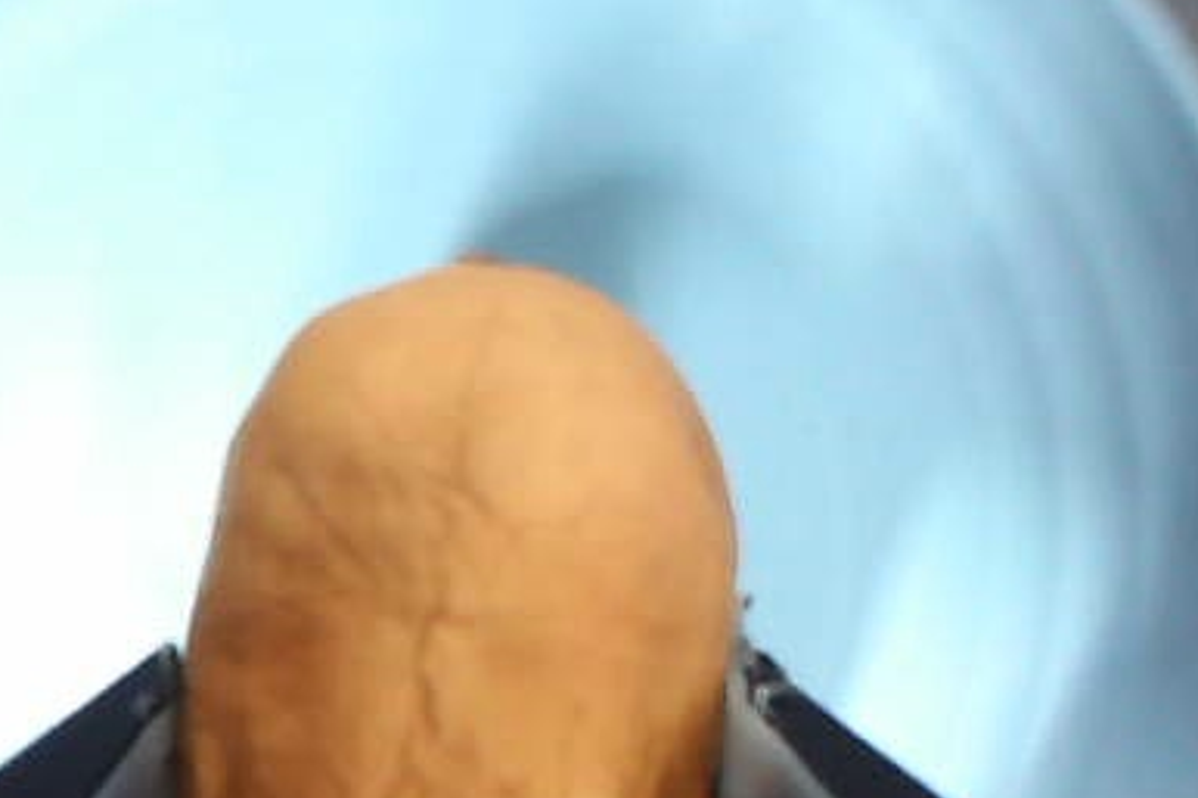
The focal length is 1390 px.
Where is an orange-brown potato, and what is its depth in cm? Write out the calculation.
Location: (463, 625)
Edge pixels: (188, 701), (718, 738)
Size in pixels = sqrt((718 - 188)**2 + (738 - 701)**2) = 531 px
Real size ~ 4.4 cm
Depth = focal length * real size / size in pixels = 1390 * 4.4 / 531 = 11.5 cm
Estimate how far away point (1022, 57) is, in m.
0.151
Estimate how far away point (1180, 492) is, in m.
0.156
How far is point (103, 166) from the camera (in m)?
0.172
